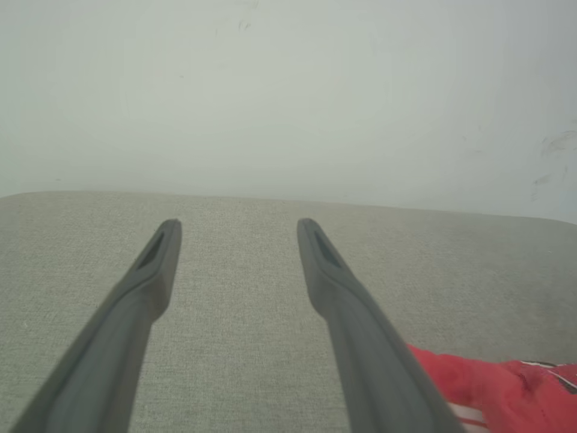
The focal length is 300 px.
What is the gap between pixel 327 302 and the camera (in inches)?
3.15

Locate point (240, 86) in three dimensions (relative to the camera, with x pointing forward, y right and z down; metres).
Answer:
(0.540, -0.092, -0.247)

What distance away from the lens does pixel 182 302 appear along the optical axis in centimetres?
27.5

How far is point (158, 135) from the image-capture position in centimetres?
56.1

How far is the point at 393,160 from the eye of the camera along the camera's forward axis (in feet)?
2.224

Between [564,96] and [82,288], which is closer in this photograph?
[82,288]

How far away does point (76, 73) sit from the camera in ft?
1.565

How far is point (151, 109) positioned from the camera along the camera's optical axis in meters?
0.533

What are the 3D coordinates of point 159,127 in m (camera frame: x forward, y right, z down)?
(0.555, -0.257, -0.179)

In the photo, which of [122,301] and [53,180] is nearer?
[122,301]

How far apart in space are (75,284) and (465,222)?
0.563m

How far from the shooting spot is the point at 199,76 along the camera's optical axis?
51.9cm

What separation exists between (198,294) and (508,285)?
1.200 feet

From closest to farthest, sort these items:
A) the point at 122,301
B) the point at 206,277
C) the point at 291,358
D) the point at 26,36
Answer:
the point at 122,301 → the point at 291,358 → the point at 206,277 → the point at 26,36

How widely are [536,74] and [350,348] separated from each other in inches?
31.80

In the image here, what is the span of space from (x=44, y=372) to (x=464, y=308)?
1.297 feet

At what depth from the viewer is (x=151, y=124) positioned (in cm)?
54.8

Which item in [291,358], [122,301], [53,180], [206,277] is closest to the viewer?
[122,301]

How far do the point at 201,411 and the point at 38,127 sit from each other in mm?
620

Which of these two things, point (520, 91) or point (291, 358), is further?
point (520, 91)

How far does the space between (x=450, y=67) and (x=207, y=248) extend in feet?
1.889

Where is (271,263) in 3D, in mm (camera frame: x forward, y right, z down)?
(348, -20, 54)

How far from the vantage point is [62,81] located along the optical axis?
1.571 ft
